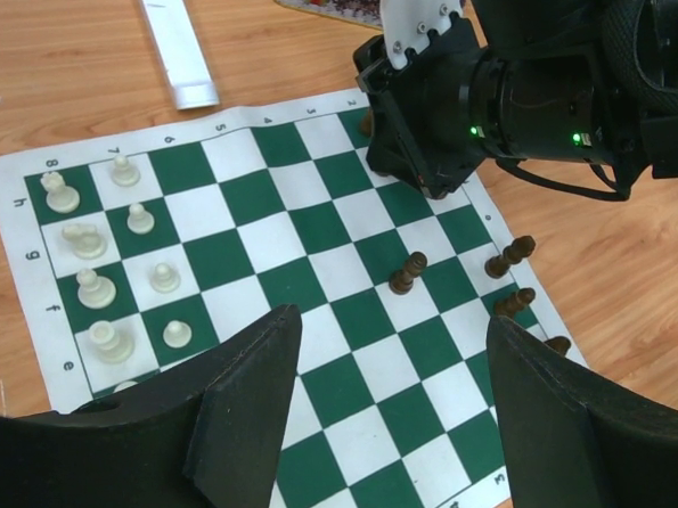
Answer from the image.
Q: Where along the depth axis is point x=452, y=289, counting from the camera?
A. 0.567 meters
B. 0.364 meters
C. 0.233 meters
A: B
Q: Which is farther out, point x=174, y=314 or point x=180, y=435?
A. point x=180, y=435
B. point x=174, y=314
A: B
Q: Tell me which of point x=283, y=204 and point x=623, y=436 sits nearer to the lens.
A. point x=283, y=204
B. point x=623, y=436
A: B
Q: From where the camera stands, is point x=237, y=273 or point x=384, y=50 closer?
A. point x=384, y=50
B. point x=237, y=273
A: A
Q: Please determine how far apart point x=384, y=50 and point x=180, y=435 are.
A. 0.061 meters
B. 0.467 meters
C. 0.237 meters
D. 0.120 meters
A: C
